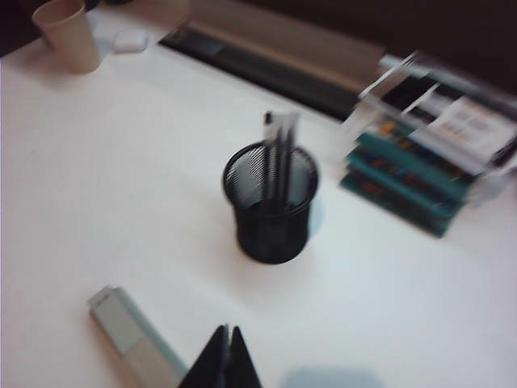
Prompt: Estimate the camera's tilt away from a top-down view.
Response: about 35°

